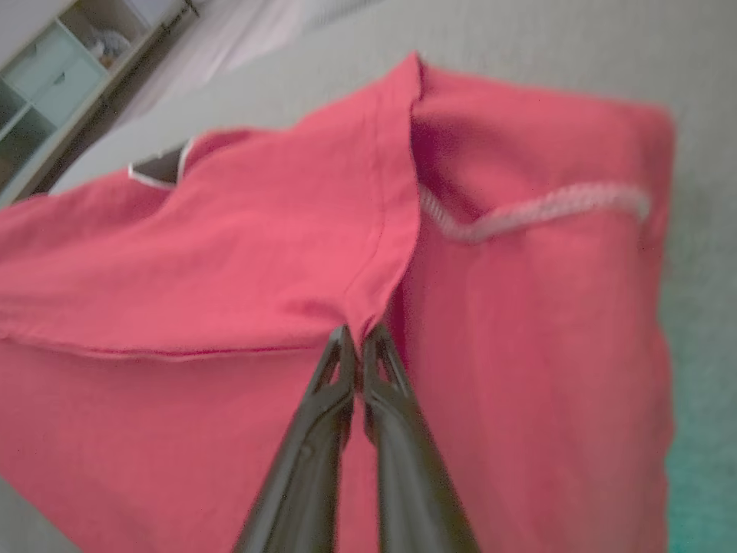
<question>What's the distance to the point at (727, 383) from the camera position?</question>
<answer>It's 9.0 cm away.</answer>
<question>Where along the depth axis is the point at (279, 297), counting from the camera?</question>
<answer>About 13.3 cm from the camera.</answer>
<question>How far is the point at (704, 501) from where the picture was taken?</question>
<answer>It's about 8.2 cm away.</answer>
